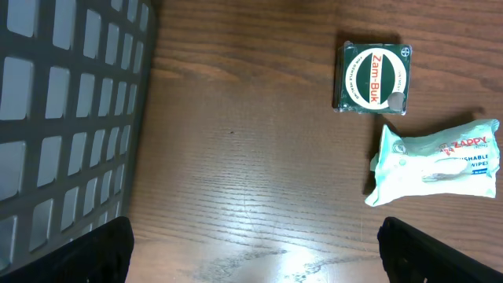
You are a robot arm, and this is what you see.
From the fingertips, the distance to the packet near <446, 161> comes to 21.6 cm.
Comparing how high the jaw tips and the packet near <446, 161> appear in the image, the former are lower.
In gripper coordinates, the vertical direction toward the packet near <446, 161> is down.
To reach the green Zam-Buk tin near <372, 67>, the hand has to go right.
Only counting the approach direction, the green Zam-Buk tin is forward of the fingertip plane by 16.8 cm.
